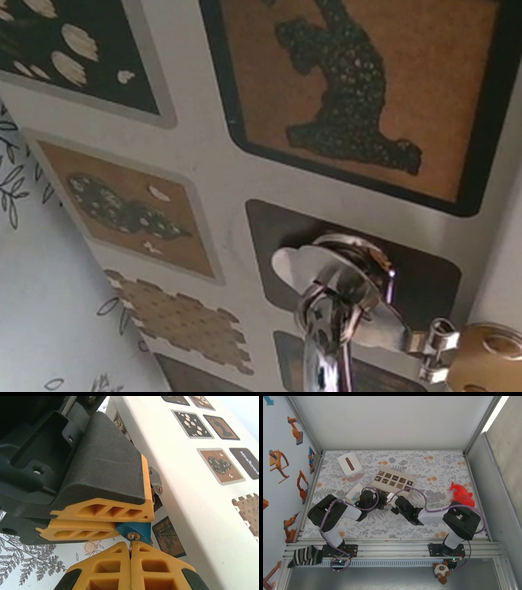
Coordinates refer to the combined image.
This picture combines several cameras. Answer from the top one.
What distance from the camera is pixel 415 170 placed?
63 millimetres

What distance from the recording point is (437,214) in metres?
0.066

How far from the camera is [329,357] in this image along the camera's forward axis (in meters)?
0.079

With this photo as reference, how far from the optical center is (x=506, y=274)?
0.216ft

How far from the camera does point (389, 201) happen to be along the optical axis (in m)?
0.069

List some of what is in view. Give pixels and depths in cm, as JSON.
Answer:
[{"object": "spare key", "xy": [495, 365], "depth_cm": 7.7}]

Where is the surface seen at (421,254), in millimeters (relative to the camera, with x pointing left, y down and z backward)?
(-19, 7, -72)

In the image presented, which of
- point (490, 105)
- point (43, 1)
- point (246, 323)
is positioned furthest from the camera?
point (246, 323)

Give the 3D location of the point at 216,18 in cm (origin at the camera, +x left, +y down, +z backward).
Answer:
(0.4, -1.7, -6.2)

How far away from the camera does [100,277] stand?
5.52 inches

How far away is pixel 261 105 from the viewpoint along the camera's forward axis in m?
0.068

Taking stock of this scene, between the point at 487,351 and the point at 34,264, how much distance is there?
0.271ft

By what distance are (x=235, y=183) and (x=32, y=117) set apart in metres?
0.034

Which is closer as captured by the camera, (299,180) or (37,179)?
(299,180)

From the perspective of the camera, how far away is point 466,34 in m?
0.050

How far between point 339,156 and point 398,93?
12 mm

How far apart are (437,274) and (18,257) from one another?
0.076m
